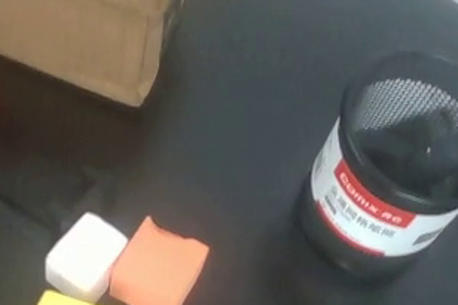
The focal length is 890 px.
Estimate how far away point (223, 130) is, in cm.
52.5
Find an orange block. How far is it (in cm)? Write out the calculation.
Pixel: (155, 274)
Opposite edges: (123, 253), (193, 288)
Apparent size = sqrt((193 - 123)**2 + (288 - 253)**2) = 78 px
Physical size ~ 3.8 cm
Distance from the camera = focal length * physical size / apparent size = 890 * 3.8 / 78 = 43.4 cm
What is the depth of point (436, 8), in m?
0.610
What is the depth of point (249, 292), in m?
0.487
